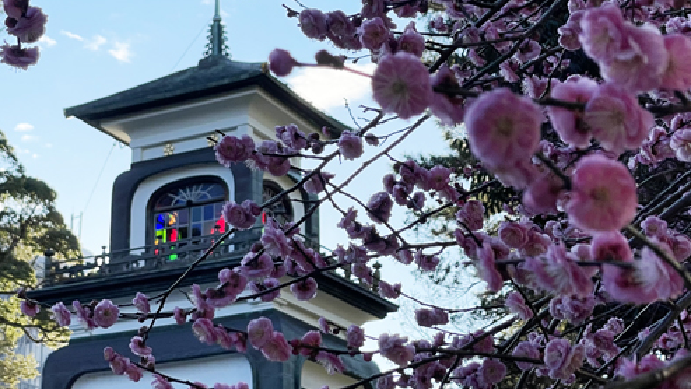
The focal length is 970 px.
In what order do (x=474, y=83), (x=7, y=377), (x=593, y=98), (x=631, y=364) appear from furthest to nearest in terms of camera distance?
(x=7, y=377) > (x=474, y=83) > (x=631, y=364) > (x=593, y=98)

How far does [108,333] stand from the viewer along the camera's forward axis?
12.5m

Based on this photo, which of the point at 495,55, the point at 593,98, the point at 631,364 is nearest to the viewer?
the point at 593,98

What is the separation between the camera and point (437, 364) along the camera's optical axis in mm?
3648

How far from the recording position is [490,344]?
10.9ft

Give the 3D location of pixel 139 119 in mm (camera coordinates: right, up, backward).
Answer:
(-2882, 1045, -13603)

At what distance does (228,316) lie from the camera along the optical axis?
38.9 ft

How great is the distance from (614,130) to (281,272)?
2.43 m

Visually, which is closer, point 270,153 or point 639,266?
point 639,266

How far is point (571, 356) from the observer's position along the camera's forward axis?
102 inches

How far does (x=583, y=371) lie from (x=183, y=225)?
36.2ft

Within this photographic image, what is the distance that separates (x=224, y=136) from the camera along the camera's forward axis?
3872 mm

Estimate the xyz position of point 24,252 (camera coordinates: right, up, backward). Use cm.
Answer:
(-490, -89, -1484)

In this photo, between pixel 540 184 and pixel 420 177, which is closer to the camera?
pixel 540 184

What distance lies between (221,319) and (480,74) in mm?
9405

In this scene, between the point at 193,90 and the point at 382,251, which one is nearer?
the point at 382,251

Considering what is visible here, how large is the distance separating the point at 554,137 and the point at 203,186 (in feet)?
25.0

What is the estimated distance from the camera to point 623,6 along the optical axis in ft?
9.89

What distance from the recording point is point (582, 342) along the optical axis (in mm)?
3302

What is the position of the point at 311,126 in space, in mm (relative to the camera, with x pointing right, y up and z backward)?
(-494, 977, -14018)

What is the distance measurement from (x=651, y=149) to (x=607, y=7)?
8.18ft

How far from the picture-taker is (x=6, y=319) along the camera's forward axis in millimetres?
15377

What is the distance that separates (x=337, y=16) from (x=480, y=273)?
6.00 feet
